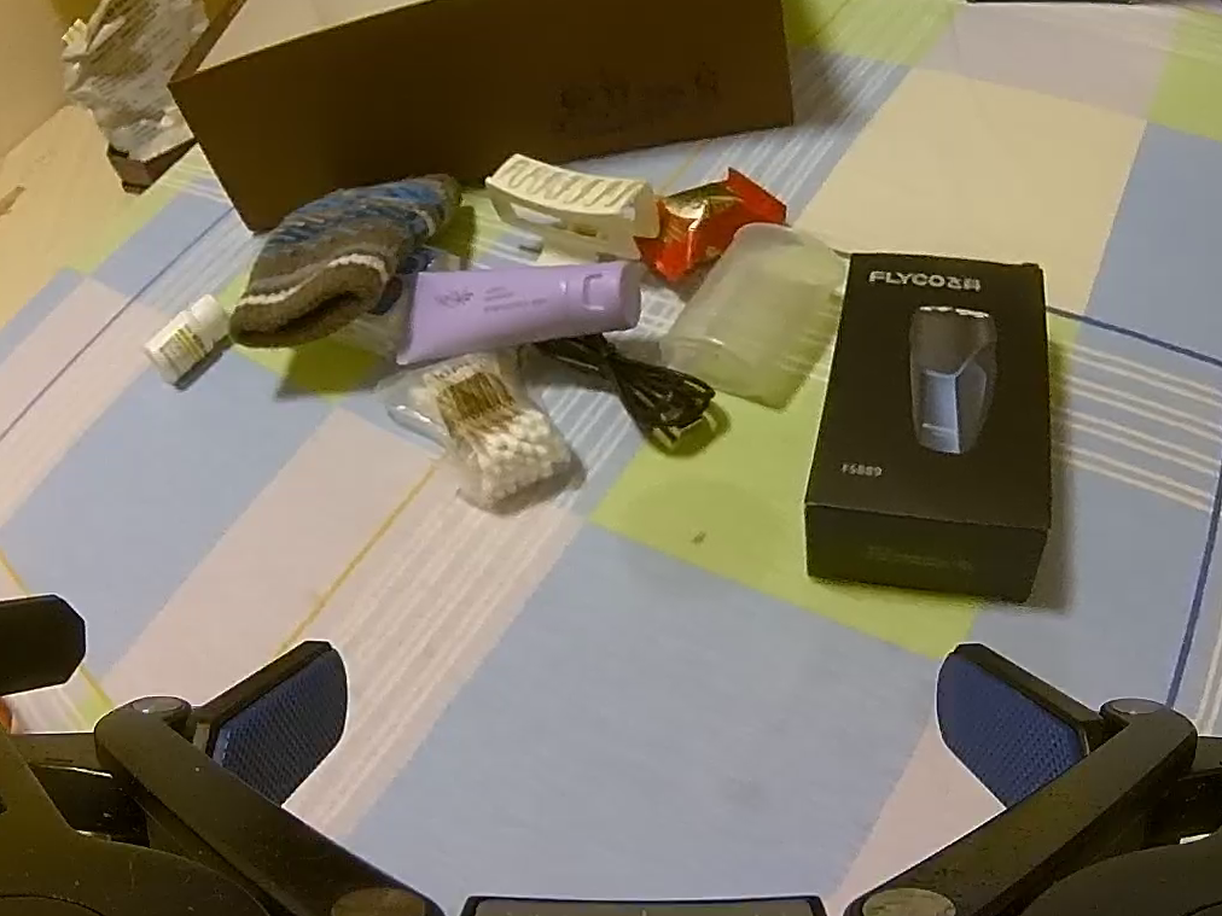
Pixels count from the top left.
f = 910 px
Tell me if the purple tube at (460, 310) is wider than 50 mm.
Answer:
no
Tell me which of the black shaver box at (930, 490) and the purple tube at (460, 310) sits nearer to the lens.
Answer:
the black shaver box
